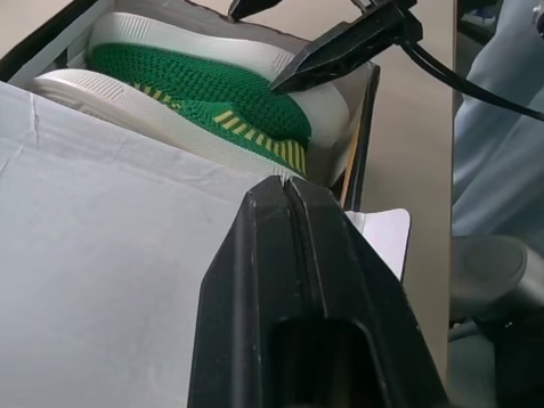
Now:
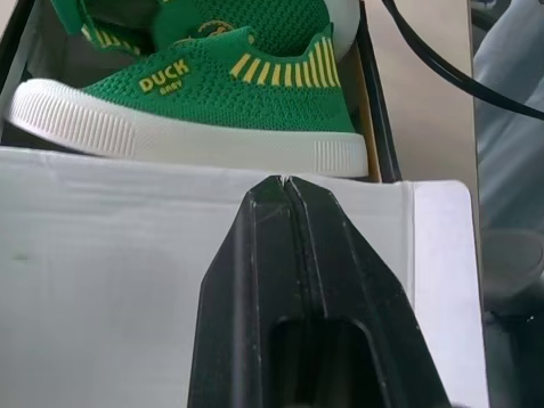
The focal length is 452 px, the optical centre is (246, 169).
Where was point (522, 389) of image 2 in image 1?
[499, 392]
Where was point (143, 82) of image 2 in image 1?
moved
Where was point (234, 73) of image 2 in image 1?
moved
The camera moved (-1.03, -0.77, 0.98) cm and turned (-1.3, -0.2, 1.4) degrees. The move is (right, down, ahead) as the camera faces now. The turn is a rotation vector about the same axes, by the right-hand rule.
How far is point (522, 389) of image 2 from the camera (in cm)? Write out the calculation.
Same point in image 1: (499, 392)
Lens distortion: too large to triangulate
Estimated depth ≈ 35.9 cm
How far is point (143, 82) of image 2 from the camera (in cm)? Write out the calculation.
Same point in image 1: it moved, so can't triangulate
Estimated depth ≈ 18.9 cm
